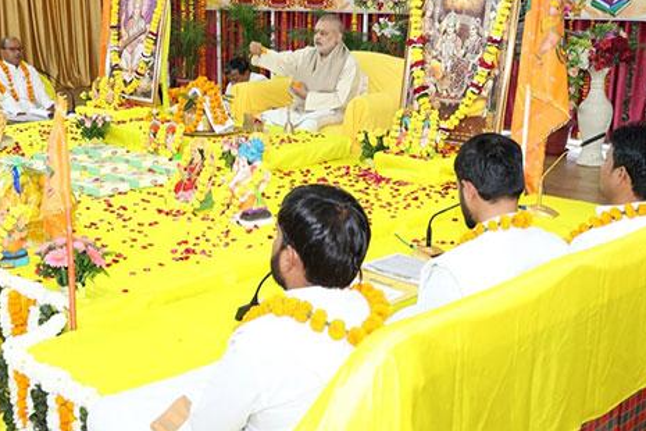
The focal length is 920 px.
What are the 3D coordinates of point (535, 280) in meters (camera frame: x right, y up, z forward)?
(0.54, -0.17, 2.42)

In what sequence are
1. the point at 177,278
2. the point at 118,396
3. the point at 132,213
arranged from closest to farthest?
the point at 118,396 < the point at 177,278 < the point at 132,213

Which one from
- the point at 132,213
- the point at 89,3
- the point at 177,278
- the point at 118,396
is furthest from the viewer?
the point at 89,3

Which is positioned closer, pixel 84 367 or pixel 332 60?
pixel 84 367

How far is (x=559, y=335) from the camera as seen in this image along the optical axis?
8.27 feet

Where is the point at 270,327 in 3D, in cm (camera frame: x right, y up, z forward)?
(-12, -25, 202)

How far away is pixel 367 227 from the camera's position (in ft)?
7.14

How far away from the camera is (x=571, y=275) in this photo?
2518 millimetres

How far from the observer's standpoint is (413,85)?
6.38m

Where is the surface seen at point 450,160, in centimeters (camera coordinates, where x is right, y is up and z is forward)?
(77, 33, 573)

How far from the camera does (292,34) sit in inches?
394

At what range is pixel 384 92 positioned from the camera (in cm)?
705

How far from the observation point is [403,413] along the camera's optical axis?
6.45ft

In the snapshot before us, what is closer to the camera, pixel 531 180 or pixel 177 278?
pixel 177 278

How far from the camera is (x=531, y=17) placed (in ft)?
16.5

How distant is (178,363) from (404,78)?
3.98 metres

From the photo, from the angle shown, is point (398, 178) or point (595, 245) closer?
point (595, 245)

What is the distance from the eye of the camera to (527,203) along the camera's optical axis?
17.1 feet

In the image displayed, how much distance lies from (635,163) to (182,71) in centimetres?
868

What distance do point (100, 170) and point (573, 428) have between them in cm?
346

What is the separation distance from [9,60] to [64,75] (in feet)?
14.5

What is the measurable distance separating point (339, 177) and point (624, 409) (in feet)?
9.16

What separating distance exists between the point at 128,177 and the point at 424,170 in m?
1.78
